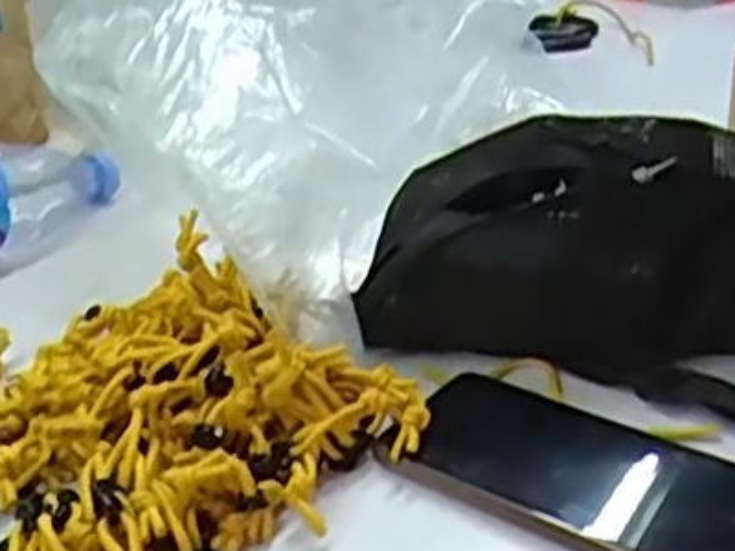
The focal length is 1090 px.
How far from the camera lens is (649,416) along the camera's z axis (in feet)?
1.58

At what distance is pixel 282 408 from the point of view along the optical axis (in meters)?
0.47

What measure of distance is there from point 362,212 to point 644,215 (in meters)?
0.17

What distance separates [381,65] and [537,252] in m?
0.32

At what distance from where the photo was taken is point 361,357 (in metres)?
0.55

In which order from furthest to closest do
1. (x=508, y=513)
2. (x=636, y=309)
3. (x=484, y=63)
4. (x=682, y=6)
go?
(x=682, y=6) → (x=484, y=63) → (x=636, y=309) → (x=508, y=513)

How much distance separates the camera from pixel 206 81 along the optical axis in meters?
0.55

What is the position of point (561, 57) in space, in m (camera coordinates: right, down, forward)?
(0.186, -0.208, 1.050)

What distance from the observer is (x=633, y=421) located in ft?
1.56

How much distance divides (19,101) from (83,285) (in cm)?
26.1

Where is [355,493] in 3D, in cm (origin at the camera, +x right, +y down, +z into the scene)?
(-0.5, 9.1, 45.0)

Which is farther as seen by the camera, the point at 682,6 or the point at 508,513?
the point at 682,6

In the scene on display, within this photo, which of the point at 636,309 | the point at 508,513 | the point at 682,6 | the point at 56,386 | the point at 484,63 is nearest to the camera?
the point at 508,513

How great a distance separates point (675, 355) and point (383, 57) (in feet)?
1.22

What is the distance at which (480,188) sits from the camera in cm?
53.5

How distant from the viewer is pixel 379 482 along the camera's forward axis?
1.494 ft

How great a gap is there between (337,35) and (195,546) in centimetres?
46.5

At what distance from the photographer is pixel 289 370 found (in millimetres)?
460

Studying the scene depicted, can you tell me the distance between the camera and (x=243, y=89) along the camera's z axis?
541 mm

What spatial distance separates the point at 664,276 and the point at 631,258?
0.02 metres

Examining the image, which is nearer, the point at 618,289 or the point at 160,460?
the point at 160,460

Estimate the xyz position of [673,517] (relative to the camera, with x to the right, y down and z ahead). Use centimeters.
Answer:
(11.6, 9.2, 40.8)
